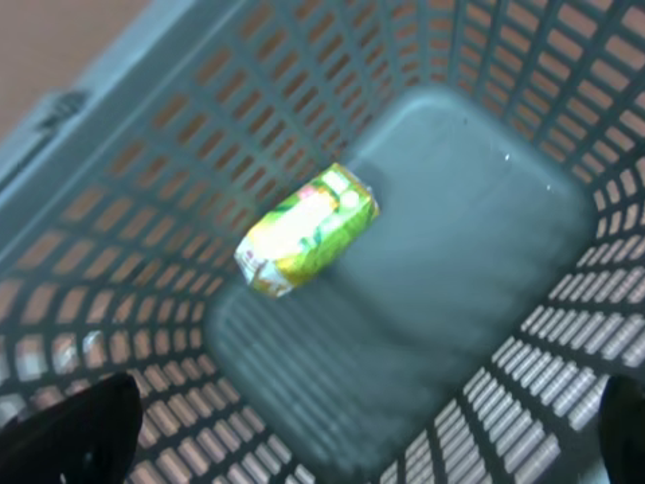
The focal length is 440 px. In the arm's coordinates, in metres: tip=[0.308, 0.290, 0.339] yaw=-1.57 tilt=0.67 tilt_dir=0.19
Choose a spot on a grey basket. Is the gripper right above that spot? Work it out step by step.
Grey basket: pixel (437, 375)
Spot straight below the gripper: (411, 347)
Gap right in the image ≈ 0.023 m
Gap up in the image ≈ -0.025 m
Image right, in the arm's axes = (cos(yaw), sin(yaw)) = (cos(-1.57), sin(-1.57)) = (0.001, -1.000)
Image up, in the arm's axes = (-sin(yaw), cos(yaw)) = (1.000, 0.001)
Move = gap right × image right + gap up × image up = 0.023 × (0.001, -1.000) + (-0.025) × (1.000, 0.001) = (-0.025, -0.023) m
Goal = tip + move = (0.308, 0.290) + (-0.025, -0.023) = (0.283, 0.267) m
Distance to move = √((-0.025)² + (-0.023)²) = 0.034 m
Lined up (within 0.02 m)? 0.034 ≥ 0.02, so no
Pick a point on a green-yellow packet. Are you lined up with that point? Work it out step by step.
Green-yellow packet: pixel (303, 234)
Spot straight below the gripper: (411, 347)
Gap right in the image ≈ -0.094 m
Gap up in the image ≈ 0.098 m
Image right, in the arm's axes = (cos(yaw), sin(yaw)) = (cos(-1.57), sin(-1.57)) = (0.001, -1.000)
Image up, in the arm's axes = (-sin(yaw), cos(yaw)) = (1.000, 0.001)
Move = gap right × image right + gap up × image up = -0.094 × (0.001, -1.000) + 0.098 × (1.000, 0.001) = (0.098, 0.094) m
Goal = tip + move = (0.308, 0.290) + (0.098, 0.094) = (0.406, 0.384) m
Distance to move = √(0.098² + 0.094²) = 0.136 m
Lined up (within 0.02 m)? 0.136 ≥ 0.02, so no
